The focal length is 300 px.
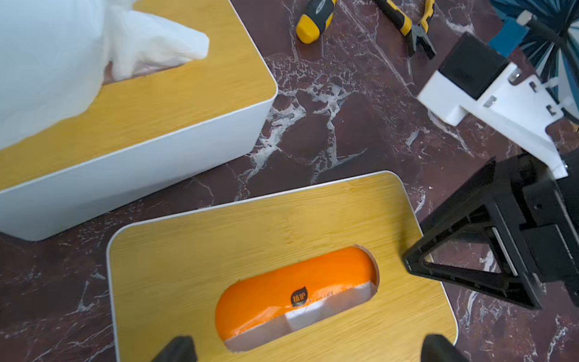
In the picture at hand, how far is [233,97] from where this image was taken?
230 millimetres

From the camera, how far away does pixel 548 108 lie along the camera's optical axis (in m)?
0.172

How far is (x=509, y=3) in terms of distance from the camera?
0.612 meters

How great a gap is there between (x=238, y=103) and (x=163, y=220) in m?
0.095

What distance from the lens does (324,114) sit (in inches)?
14.54

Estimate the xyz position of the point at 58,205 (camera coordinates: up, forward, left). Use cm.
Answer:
(-1.5, 21.5, 15.5)

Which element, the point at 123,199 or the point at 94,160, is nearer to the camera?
the point at 94,160

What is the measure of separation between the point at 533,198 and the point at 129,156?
0.775 ft

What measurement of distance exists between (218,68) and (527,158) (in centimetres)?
22.2

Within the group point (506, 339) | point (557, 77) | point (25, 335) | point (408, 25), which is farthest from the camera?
point (557, 77)

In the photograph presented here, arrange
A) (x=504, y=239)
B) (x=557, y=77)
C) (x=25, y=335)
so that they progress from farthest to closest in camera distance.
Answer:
(x=557, y=77)
(x=25, y=335)
(x=504, y=239)

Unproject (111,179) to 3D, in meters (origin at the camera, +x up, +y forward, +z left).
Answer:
(0.001, 0.220, 0.124)

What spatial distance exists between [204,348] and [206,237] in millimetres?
57

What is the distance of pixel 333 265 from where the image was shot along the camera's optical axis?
0.682ft

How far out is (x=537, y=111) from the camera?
17.0 centimetres

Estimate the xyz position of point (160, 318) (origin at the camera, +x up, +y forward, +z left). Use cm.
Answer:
(-6.9, 17.0, 6.9)

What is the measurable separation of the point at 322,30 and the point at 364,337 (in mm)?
341

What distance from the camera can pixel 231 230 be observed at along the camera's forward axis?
196mm

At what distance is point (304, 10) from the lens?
42.3 cm

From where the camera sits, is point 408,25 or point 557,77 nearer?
point 408,25

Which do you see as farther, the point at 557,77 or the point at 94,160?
the point at 557,77

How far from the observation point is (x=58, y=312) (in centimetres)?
23.8

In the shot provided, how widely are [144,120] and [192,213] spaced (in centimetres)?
6.7
